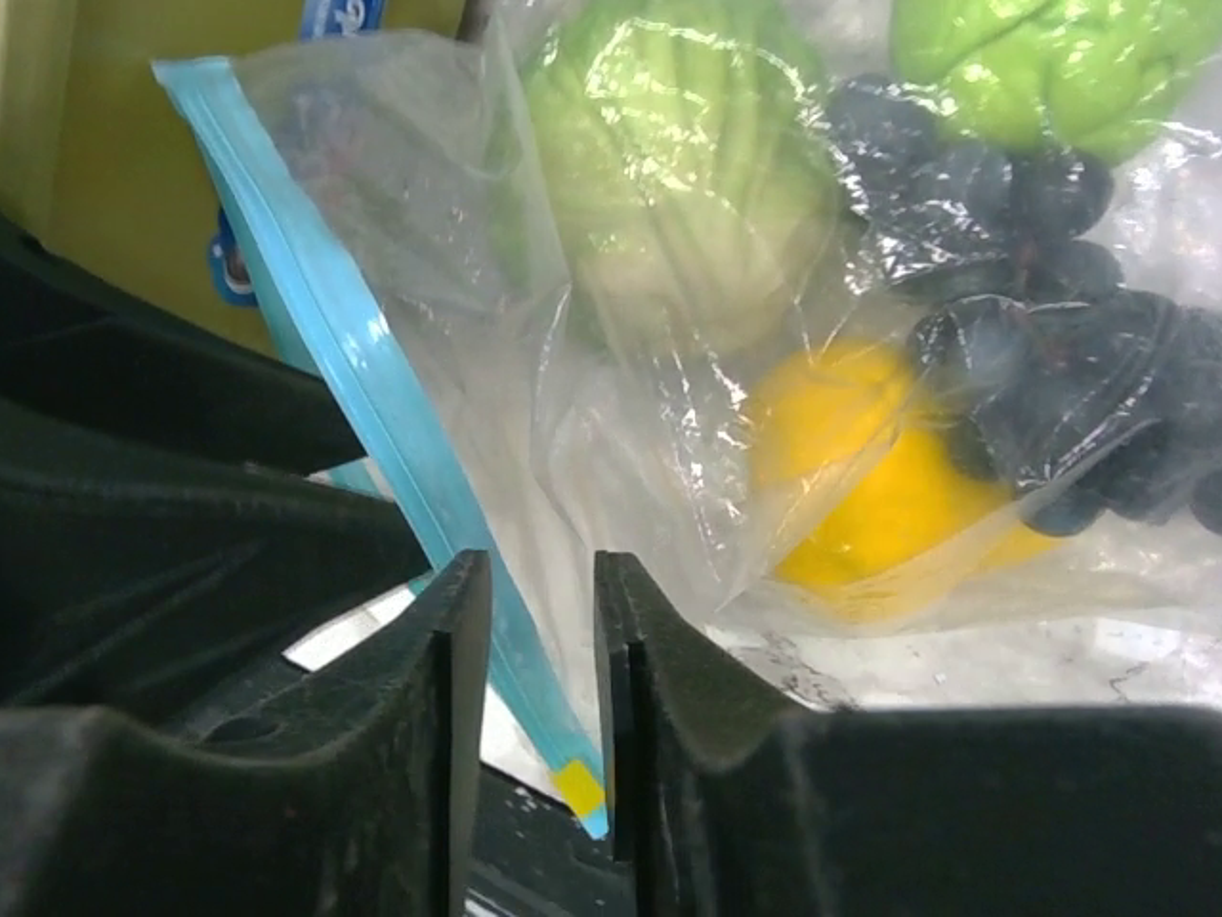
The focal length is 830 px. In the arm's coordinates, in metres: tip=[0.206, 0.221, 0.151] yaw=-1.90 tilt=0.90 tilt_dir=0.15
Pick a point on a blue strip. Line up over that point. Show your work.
Blue strip: pixel (321, 310)
Spot straight below the gripper: (669, 519)
Gap right in the image ≈ -0.027 m
Gap up in the image ≈ 0.045 m
Image right, in the arm's axes = (cos(yaw), sin(yaw)) = (cos(-1.90), sin(-1.90)) = (-0.323, -0.946)
Image up, in the arm's axes = (-sin(yaw), cos(yaw)) = (0.946, -0.323)
Move = gap right × image right + gap up × image up = -0.027 × (-0.323, -0.946) + 0.045 × (0.946, -0.323) = (0.051, 0.011) m
Goal = tip + move = (0.206, 0.221) + (0.051, 0.011) = (0.257, 0.232) m
Distance to move = √(0.051² + 0.011²) = 0.052 m
Lined up already (within 0.02 m)? 0.052 ≥ 0.02, so no
